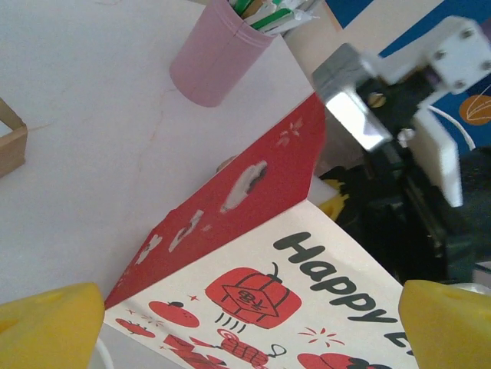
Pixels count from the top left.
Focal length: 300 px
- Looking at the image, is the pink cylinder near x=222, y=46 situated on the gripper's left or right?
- Left
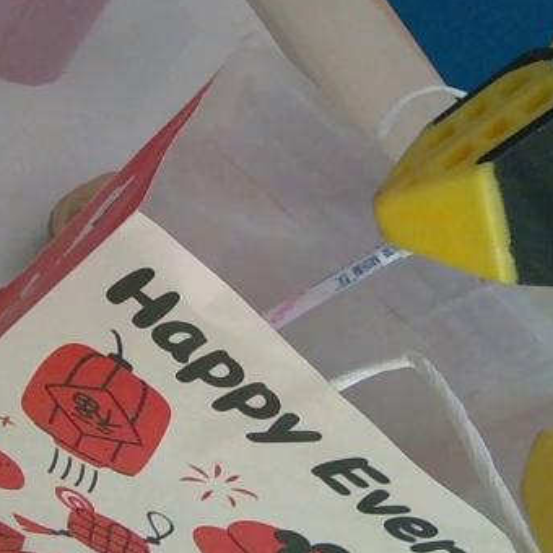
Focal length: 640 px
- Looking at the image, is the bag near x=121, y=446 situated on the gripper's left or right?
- Left
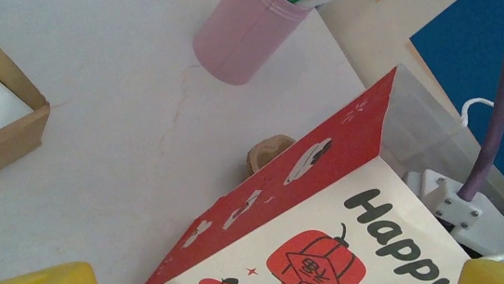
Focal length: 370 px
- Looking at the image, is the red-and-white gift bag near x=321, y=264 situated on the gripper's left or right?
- Right
